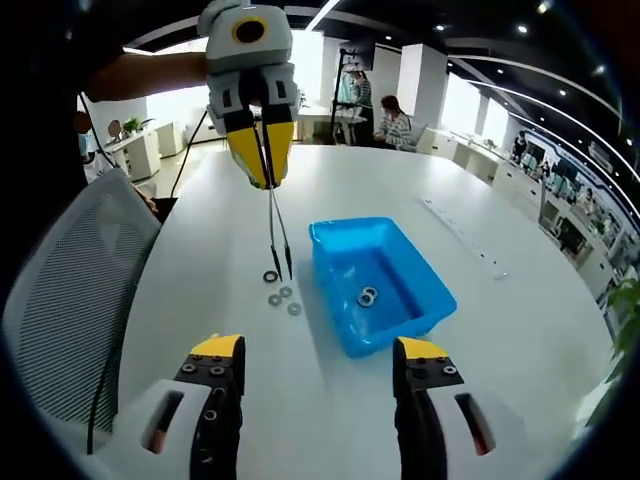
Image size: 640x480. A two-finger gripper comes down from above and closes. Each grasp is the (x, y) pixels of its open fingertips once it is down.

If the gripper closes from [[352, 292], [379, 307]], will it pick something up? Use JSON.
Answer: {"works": true}

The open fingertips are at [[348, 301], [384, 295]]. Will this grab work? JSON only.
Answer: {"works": true}

